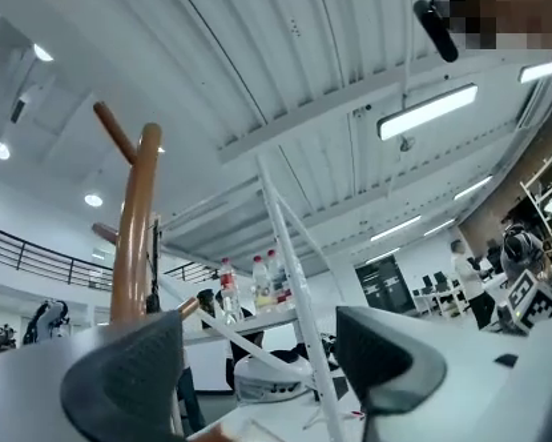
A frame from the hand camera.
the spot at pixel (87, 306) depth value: 3.82 m.
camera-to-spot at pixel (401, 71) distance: 1.35 m.
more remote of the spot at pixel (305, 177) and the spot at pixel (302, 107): The spot at pixel (305, 177).
